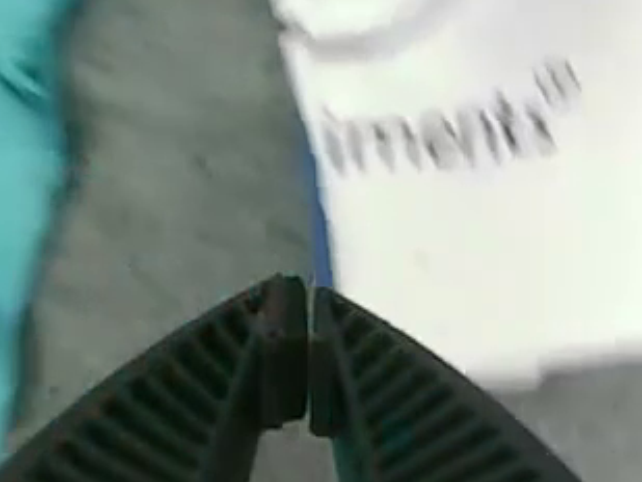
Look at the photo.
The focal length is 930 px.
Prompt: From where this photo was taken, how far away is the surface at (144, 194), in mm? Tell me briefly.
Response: 297mm from the camera.

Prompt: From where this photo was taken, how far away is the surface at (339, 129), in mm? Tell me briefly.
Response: 267mm from the camera.

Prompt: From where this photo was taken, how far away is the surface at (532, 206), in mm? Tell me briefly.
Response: 279mm from the camera.

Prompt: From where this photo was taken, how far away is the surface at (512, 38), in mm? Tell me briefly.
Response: 282mm from the camera.

